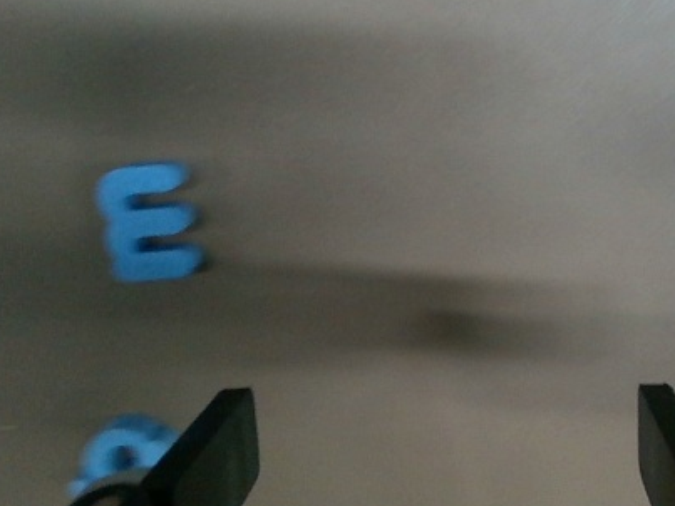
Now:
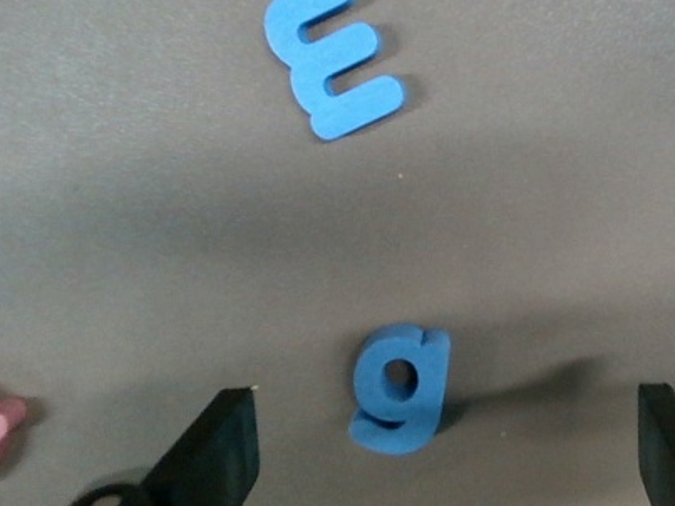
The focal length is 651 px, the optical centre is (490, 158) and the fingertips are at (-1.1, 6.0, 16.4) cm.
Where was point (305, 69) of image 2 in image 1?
[120, 228]
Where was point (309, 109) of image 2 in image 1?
[112, 258]
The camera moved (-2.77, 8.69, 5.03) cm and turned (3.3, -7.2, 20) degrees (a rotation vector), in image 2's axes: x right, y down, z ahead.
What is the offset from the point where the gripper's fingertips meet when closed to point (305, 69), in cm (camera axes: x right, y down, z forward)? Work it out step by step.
In image 1: (120, 228)
Lens distortion: small
With the camera's turn undone = (120, 228) rotated by (-3.3, 7.2, -20) degrees = (266, 364)
Disparity in y = 364 - 69 = 295 px
Pixels from centre = 364 - 158 = 206 px
Depth = (focal length * move down - pixels from centre * move ahead) / disparity = (651 * 8.69 - 206 * 5.03) / 295 = (5657.19 - 1036.18) / 295 = 4621.01 / 295 = 15.7 cm
Right of the camera = (x - centre x) * depth / focal length = (305 - 490) * 15.7 / 651 = -4.5 cm
Down from the camera = (y - centre y) * depth / focal length = (69 - 158) * 15.7 / 651 = -2.1 cm
From the fingertips = (right, down, depth) - fingertips = (-4.5, -2.1, 15.7) - (-1.1, 6.0, 16.4) = (-3.4, -8.1, -0.7) cm
Would the fingertips close on that exact spot? no
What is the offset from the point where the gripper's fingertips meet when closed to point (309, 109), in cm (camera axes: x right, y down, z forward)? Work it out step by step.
In image 1: (112, 258)
Lens distortion: small
With the camera's turn undone = (112, 258) rotated by (-3.3, 7.2, -20) degrees = (268, 394)
Disparity in y = 394 - 109 = 285 px
Pixels from centre = 394 - 158 = 236 px
Depth = (focal length * move down - pixels from centre * move ahead) / disparity = (651 * 8.69 - 236 * 5.03) / 285 = (5657.19 - 1187.08) / 285 = 4470.11 / 285 = 15.7 cm
Right of the camera = (x - centre x) * depth / focal length = (309 - 490) * 15.7 / 651 = -4.4 cm
Down from the camera = (y - centre y) * depth / focal length = (109 - 158) * 15.7 / 651 = -1.2 cm
From the fingertips = (right, down, depth) - fingertips = (-4.4, -1.2, 15.7) - (-1.1, 6.0, 16.4) = (-3.3, -7.2, -0.7) cm
Would the fingertips close on that exact spot? no
